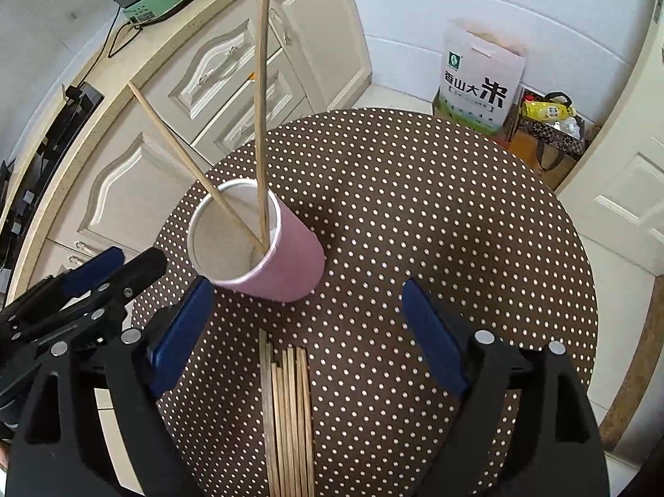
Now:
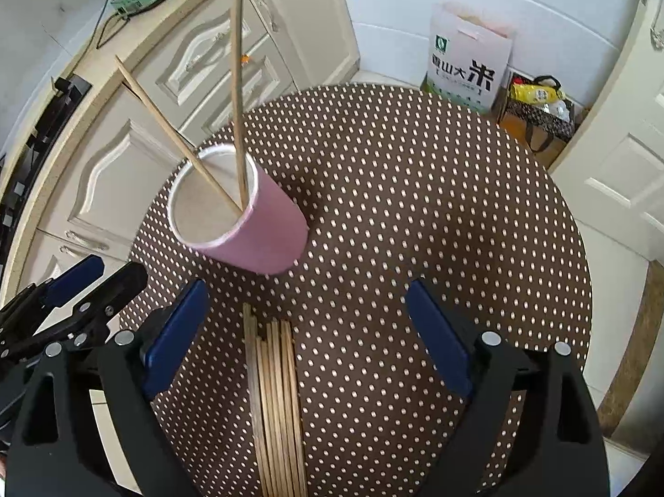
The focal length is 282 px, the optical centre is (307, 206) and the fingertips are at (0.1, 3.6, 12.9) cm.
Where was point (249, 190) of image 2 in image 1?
[270, 227]
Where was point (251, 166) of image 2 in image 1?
[273, 203]
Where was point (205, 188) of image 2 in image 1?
[225, 220]
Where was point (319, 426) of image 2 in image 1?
[330, 447]
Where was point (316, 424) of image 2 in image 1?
[327, 445]
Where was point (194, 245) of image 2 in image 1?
[216, 281]
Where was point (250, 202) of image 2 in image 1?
[273, 242]
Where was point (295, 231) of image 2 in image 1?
[312, 262]
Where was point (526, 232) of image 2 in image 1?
[529, 249]
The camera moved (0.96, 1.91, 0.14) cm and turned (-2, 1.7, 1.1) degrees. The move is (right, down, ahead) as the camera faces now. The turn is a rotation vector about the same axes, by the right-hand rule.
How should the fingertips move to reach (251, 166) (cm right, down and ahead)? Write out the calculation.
Match in image 1: (273, 203)
Lens distortion: small
With the camera's turn undone = (273, 203) rotated by (2, -1.7, -1.1) degrees = (264, 194)
Disparity in y = 194 − 166 = 28 px
Pixels from centre = 194 − 206 = -12 px
Depth = (focal length × move down − pixels from centre × move ahead) ÷ disparity = (282 × 1.91 − (-12) × 0.14) ÷ 28 = (538.62 − (-1.68)) ÷ 28 = 540.3 ÷ 28 = 19.3 cm
Right of the camera = (x − centre x) × depth ÷ focal length = (251 − 307) × 19.3 ÷ 282 = -3.8 cm
Down from the camera = (y − centre y) × depth ÷ focal length = (166 − 206) × 19.3 ÷ 282 = -2.7 cm
From the fingertips = (right, down, depth) − fingertips = (-3.8, -2.7, 19.3) − (0.1, 3.6, 12.9) = (-3.9, -6.3, 6.4) cm
Would the fingertips close on that exact spot? no
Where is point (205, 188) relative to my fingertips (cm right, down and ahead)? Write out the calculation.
Match in image 1: (225, 220)
Lens distortion: small
With the camera's turn undone = (225, 220) rotated by (2, -1.7, -1.1) degrees = (216, 212)
Disparity in y = 212 − 188 = 24 px
Pixels from centre = 212 − 206 = 6 px
Depth = (focal length × move down − pixels from centre × move ahead) ÷ disparity = (282 × 1.91 − 6 × 0.14) ÷ 24 = (538.62 − 0.84) ÷ 24 = 537.78 ÷ 24 = 22.4 cm
Right of the camera ≈ -8.5 cm
Down from the camera ≈ -1.5 cm
From the fingertips = (right, down, depth) − fingertips = (-8.5, -1.5, 22.4) − (0.1, 3.6, 12.9) = (-8.6, -5.1, 9.5) cm
Would the fingertips close on that exact spot? no
